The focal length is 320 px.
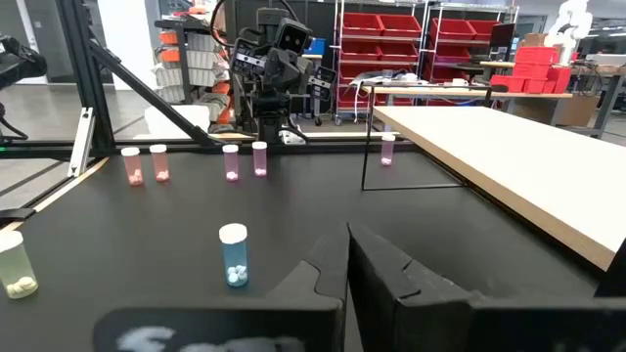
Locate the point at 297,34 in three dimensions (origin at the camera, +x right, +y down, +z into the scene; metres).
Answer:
(-0.028, -0.245, 0.541)

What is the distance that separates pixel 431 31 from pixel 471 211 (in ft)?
14.456

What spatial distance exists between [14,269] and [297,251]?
11.08 inches

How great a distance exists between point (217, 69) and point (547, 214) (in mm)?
2786

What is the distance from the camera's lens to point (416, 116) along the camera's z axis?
0.444 metres

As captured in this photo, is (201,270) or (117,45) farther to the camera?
(117,45)

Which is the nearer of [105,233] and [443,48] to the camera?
[105,233]

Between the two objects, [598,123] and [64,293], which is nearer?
[64,293]

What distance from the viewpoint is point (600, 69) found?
2.734m

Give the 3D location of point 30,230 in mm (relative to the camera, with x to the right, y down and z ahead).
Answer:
(-376, 70, 415)

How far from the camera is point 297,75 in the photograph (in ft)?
1.695

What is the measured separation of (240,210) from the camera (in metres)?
0.482

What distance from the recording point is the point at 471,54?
4290 millimetres

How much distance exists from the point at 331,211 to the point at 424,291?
1.407 feet

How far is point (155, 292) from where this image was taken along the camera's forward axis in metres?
0.317

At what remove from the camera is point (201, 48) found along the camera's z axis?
2552 millimetres

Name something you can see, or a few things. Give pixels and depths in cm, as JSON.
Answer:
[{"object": "blue bottle", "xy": [233, 255], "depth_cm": 31.3}]

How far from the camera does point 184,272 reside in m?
0.348
